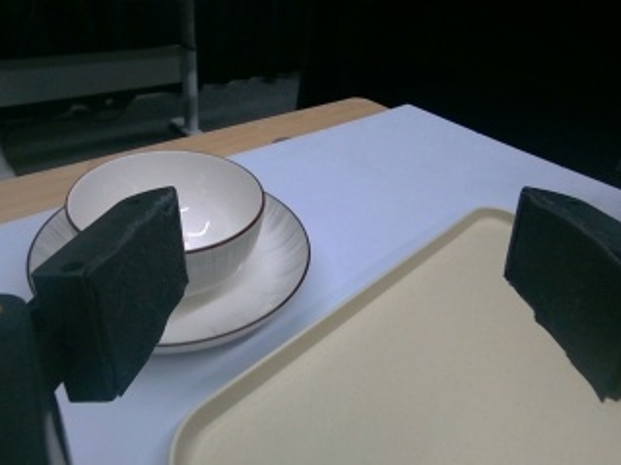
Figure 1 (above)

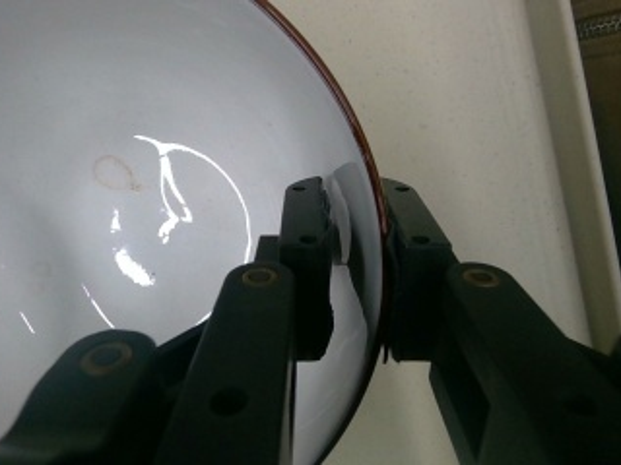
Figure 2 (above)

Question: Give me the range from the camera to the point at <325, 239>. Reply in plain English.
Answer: Around 3.3 inches.

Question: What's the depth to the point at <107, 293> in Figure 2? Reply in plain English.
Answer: I'd say 5.8 inches.

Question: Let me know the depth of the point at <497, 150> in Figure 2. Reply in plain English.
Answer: 5.2 inches, roughly.

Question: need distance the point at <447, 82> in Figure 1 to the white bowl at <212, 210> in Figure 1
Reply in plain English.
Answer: Straight line: 34.8 inches.

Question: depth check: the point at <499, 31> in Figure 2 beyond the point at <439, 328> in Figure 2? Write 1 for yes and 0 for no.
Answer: 1

